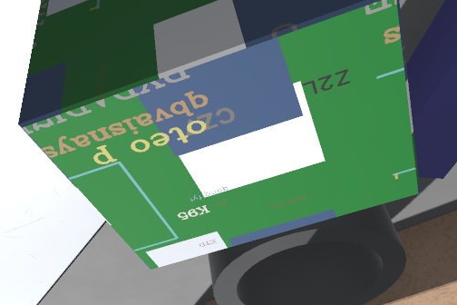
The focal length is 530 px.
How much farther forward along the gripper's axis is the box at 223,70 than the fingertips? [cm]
~3.8 centimeters

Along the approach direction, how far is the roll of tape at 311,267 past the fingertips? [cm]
~15.7 centimeters

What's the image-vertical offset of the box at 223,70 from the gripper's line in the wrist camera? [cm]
1.9 centimeters up

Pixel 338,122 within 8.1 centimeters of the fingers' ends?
Yes

